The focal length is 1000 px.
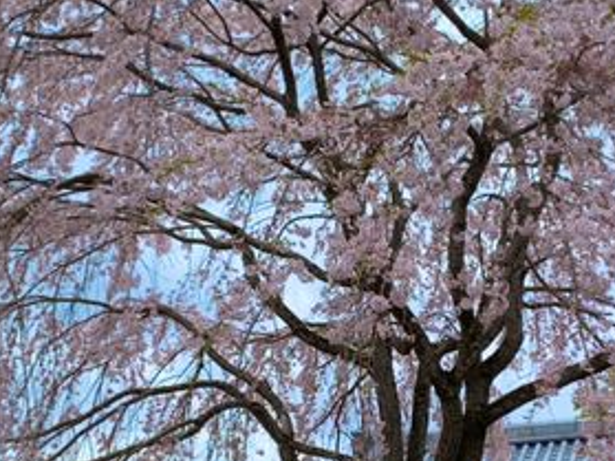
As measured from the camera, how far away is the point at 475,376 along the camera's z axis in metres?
5.62

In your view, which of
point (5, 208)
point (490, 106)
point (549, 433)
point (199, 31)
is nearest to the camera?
point (490, 106)

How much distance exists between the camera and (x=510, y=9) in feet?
15.7

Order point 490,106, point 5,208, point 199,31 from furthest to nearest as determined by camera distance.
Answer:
point 199,31
point 5,208
point 490,106

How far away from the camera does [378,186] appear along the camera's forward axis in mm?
5193

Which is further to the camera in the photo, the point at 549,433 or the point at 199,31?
the point at 549,433

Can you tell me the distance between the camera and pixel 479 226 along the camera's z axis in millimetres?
5665

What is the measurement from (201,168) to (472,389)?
207 cm

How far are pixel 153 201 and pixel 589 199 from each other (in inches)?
85.0

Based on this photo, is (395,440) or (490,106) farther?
(395,440)

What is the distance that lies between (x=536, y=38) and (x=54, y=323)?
2892 mm

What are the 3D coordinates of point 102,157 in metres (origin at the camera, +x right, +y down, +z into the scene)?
(-1.15, -0.40, 5.76)

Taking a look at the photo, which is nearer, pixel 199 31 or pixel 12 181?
pixel 12 181

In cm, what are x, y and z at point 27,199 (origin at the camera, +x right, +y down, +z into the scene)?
(-138, -14, 508)

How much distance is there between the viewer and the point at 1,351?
202 inches

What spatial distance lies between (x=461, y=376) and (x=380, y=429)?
0.88 metres

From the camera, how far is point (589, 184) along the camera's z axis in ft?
16.1

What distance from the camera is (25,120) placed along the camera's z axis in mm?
5299

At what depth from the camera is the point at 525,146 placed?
16.8 feet

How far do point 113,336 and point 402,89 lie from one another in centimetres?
278

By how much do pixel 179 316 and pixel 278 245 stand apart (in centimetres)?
72

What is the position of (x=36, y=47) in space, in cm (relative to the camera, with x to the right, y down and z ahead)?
(-147, -99, 568)

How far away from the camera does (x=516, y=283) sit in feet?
17.1
